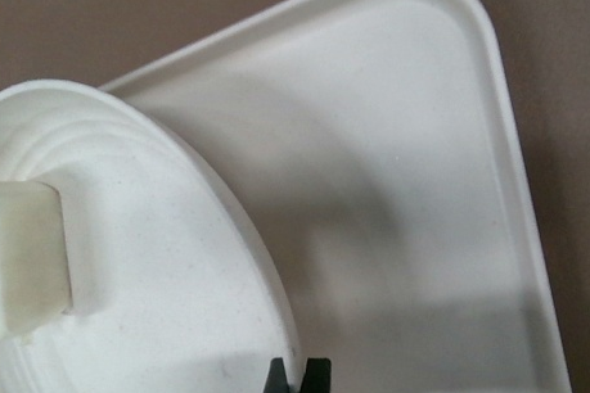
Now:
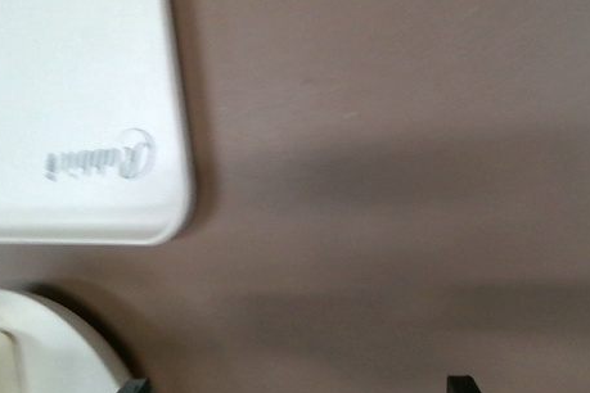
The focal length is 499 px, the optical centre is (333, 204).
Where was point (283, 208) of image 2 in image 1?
out of view
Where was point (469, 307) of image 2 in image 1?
out of view
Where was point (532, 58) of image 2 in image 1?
out of view
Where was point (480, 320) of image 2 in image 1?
out of view
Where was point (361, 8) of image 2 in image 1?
out of view
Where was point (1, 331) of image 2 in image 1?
out of view
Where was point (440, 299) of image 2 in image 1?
out of view
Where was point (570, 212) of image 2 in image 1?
out of view
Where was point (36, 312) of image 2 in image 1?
out of view
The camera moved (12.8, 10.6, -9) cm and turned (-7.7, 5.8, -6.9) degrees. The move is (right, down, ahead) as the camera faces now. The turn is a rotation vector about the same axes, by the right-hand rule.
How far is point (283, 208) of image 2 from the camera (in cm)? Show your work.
In image 1: out of view, so can't triangulate
Estimated depth ≈ 24.7 cm
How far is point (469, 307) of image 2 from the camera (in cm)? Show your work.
In image 1: out of view, so can't triangulate
Estimated depth ≈ 21.9 cm
